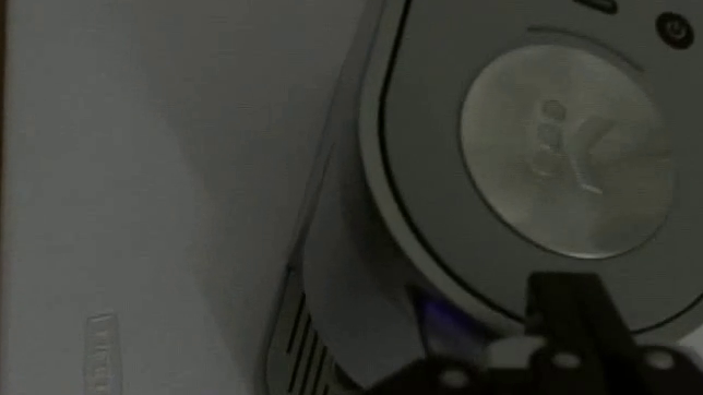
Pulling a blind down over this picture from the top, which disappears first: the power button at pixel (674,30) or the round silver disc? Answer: the power button
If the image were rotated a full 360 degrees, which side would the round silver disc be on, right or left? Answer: right
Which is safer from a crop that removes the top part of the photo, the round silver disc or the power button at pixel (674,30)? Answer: the round silver disc
